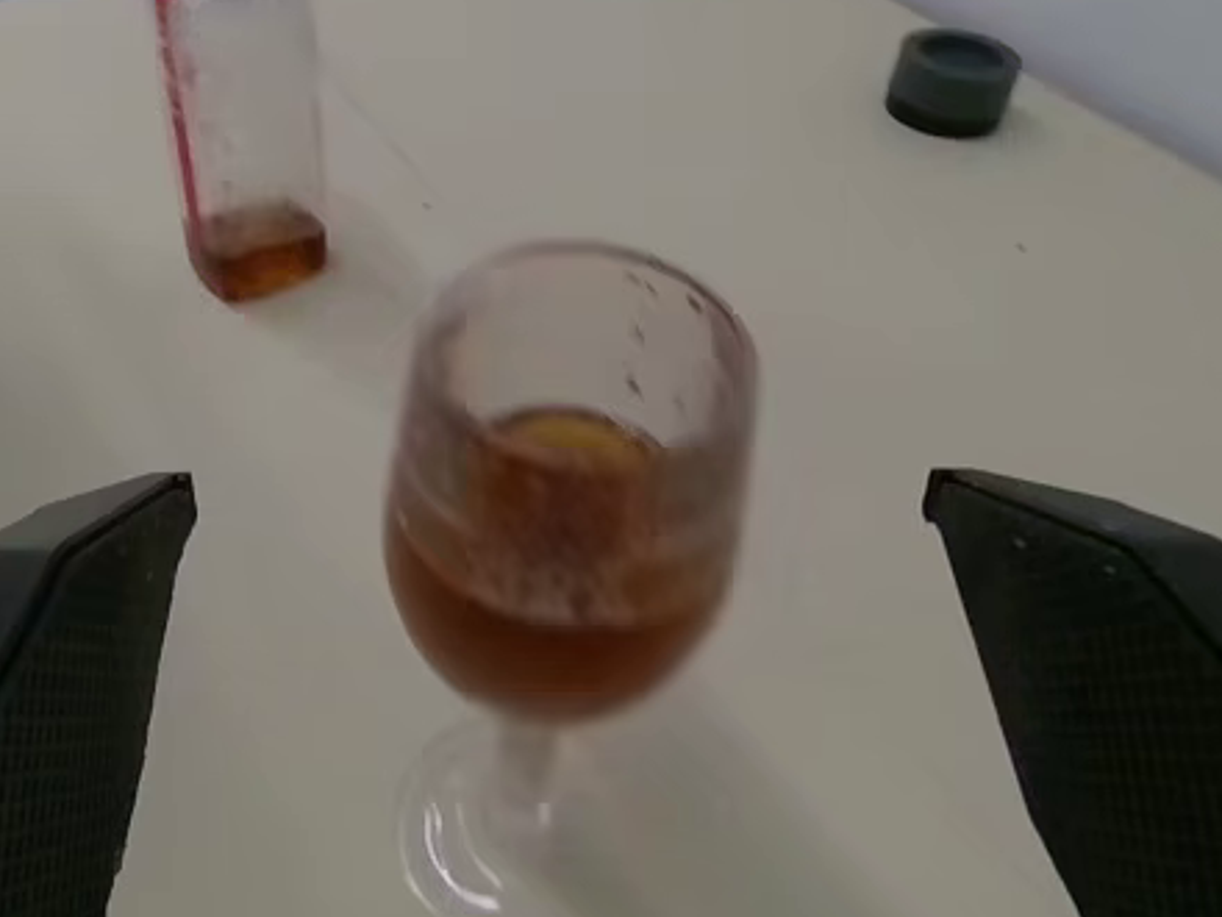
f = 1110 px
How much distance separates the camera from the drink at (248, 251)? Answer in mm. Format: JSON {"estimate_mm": 462}
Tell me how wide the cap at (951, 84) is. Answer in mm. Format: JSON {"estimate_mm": 60}
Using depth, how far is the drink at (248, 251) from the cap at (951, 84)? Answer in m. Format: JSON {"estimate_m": 0.379}
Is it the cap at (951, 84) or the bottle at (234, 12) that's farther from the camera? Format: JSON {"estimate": "cap"}
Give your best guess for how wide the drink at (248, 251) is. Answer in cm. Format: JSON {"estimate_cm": 5.5}
